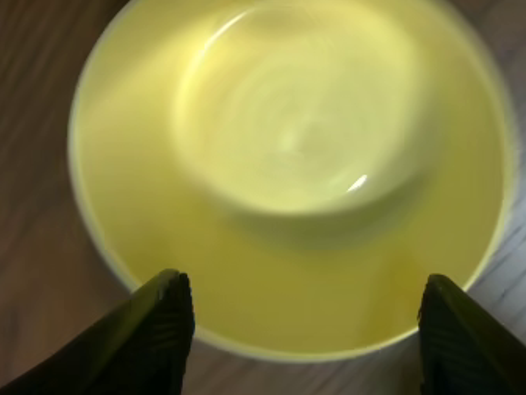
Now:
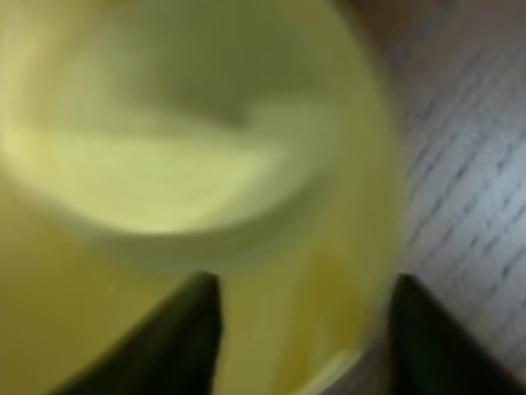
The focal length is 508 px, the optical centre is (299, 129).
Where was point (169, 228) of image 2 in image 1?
[282, 206]
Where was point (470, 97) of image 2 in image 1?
[523, 120]
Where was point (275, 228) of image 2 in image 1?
[365, 211]
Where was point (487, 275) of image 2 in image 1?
[524, 258]
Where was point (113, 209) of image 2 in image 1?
[240, 189]
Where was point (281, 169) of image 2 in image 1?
[376, 165]
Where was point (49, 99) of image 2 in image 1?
[205, 101]
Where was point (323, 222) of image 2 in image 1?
[404, 208]
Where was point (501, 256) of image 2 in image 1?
out of view
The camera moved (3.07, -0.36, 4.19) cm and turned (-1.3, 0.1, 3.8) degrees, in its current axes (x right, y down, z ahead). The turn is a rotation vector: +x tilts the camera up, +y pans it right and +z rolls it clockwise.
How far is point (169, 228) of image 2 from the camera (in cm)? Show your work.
In image 1: (282, 206)
Lens distortion: small
With the camera's turn undone = (282, 206) rotated by (1.3, -0.1, -3.8) degrees = (286, 195)
Shift in x = 286 − 169 = 117 px
Pixels from centre = 286 − 299 = -13 px
Depth = (focal length × move right − pixels from centre × move ahead) / shift = (508 × 3.07 − (-13) × 4.19) / 117 = (1559.56 − (-54.47)) / 117 = 1614.03 / 117 = 13.8 cm
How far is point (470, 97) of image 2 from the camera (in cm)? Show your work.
In image 1: (523, 120)
Lens distortion: small
With the camera's turn undone = (523, 120) rotated by (1.3, -0.1, -3.8) degrees = (521, 94)
Shift in x = 521 − 470 = 51 px
Pixels from centre = 521 − 299 = 222 px
Depth = (focal length × move right − pixels from centre × move ahead) / shift = (508 × 3.07 − 222 × 4.19) / 51 = (1559.56 − 930.18) / 51 = 629.38 / 51 = 12.3 cm
